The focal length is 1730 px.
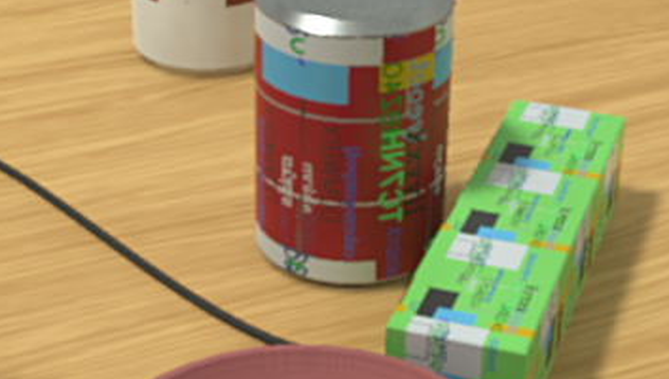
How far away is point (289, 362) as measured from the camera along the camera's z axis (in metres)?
0.566

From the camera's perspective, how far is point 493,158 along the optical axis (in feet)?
2.191

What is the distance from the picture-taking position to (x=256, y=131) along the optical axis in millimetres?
651

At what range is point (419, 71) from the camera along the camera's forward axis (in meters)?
0.617

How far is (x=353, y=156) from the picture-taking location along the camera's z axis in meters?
0.624

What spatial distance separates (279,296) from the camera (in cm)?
65.0

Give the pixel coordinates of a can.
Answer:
(351, 116)

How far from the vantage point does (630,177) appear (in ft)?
2.418

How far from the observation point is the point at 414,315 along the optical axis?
1.870 ft
